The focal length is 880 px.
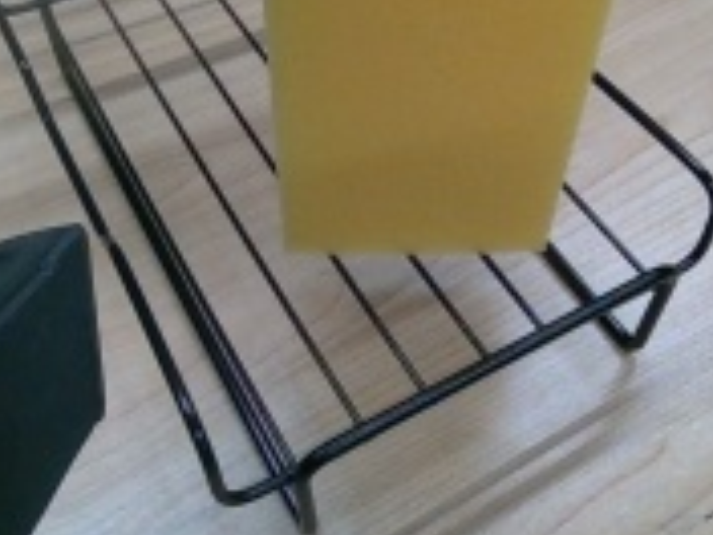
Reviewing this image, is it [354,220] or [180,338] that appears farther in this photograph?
[180,338]

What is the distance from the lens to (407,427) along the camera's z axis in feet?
0.799

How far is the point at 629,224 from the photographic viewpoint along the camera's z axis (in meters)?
0.285

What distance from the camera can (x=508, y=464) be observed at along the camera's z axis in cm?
23.8

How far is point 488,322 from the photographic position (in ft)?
0.862

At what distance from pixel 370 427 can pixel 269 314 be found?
0.261 ft

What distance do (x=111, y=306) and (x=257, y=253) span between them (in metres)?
0.046

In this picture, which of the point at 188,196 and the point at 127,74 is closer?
the point at 188,196

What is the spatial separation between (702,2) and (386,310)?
0.200 metres

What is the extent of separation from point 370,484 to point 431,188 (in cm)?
8.1

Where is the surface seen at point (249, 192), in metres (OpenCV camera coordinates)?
(-0.035, -0.025, 0.292)

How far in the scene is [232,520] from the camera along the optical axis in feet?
0.751

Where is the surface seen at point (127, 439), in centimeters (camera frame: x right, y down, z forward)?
(-6.1, 4.6, 24.1)

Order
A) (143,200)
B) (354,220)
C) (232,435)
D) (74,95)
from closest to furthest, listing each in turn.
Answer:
(354,220) < (232,435) < (143,200) < (74,95)

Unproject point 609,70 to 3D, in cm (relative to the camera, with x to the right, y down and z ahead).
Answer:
(9.6, -7.5, 32.7)

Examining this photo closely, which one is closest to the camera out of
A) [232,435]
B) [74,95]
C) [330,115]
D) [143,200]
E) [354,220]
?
[330,115]

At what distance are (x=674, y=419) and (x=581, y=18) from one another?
0.128 meters

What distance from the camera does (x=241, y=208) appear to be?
0.288 meters

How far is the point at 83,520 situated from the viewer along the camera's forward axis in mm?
229

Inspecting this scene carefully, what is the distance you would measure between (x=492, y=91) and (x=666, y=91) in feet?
0.541

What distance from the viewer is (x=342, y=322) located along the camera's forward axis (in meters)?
0.262

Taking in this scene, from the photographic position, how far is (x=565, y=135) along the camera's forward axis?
19.5cm

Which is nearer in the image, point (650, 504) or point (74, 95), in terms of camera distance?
point (650, 504)
